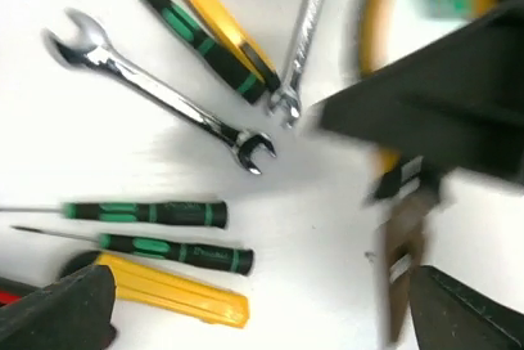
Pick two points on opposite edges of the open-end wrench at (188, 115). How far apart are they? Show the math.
True span: about 12.8 cm
Opposite edges: (74, 38), (251, 157)
Span in pixels = sqrt((251 - 74)^2 + (157 - 38)^2) = 213 px
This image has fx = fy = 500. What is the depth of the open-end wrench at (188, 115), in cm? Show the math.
Depth = focal length * true span / span in pixels = 500 * 12.8 / 213 = 30.0 cm
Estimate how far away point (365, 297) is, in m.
0.393
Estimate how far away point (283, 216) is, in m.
0.357
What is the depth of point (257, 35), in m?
0.336
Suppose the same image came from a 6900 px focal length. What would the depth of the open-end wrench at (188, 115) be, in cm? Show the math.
Depth = focal length * true span / span in pixels = 6900 * 12.8 / 213 = 414.6 cm
